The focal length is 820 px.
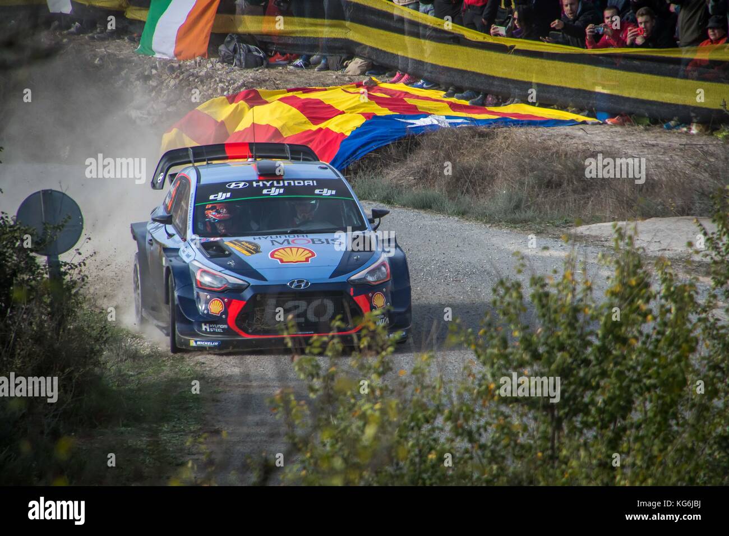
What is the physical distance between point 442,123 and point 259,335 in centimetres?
1079

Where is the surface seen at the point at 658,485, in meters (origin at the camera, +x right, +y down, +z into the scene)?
(1.41, 1.04, 3.93)

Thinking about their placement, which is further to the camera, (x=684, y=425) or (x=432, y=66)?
(x=432, y=66)

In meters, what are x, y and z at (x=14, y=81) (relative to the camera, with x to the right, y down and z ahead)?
(-2.38, -1.27, 5.61)

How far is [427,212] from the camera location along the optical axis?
49.1ft

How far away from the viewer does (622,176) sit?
1433 cm

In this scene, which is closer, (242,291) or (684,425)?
(684,425)

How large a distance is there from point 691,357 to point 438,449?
2.00 m

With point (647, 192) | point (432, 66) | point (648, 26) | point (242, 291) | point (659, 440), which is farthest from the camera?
point (432, 66)

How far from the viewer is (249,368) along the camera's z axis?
7449 mm

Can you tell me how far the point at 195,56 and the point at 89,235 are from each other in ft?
40.7

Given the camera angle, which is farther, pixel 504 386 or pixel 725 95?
pixel 725 95

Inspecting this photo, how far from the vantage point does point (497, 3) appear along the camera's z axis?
19047 mm

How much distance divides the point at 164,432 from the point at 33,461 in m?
1.24

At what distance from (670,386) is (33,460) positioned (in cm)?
365

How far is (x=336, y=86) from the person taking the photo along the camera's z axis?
71.8ft

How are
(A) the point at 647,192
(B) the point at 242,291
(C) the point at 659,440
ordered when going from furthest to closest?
(A) the point at 647,192
(B) the point at 242,291
(C) the point at 659,440

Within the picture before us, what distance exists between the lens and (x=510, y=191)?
1488cm

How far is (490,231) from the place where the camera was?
1329 centimetres

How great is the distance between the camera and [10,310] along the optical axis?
6164 mm

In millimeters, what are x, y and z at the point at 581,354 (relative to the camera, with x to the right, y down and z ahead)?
(1146, 458, 4352)

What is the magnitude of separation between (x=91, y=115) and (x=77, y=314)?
21.1 meters

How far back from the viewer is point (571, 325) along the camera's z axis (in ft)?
14.2
